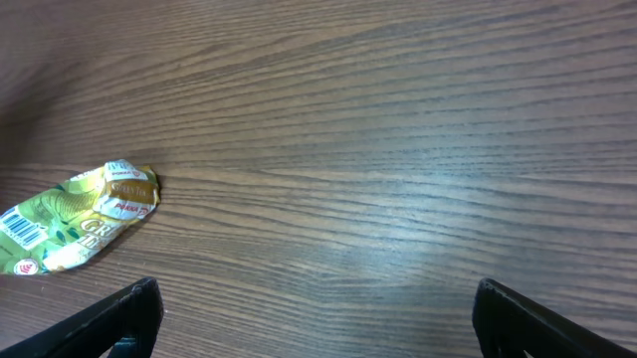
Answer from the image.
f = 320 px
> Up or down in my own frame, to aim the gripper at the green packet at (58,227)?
down
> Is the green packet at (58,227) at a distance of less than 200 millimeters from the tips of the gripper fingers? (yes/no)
no
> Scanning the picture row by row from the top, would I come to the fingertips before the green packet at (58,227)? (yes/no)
no
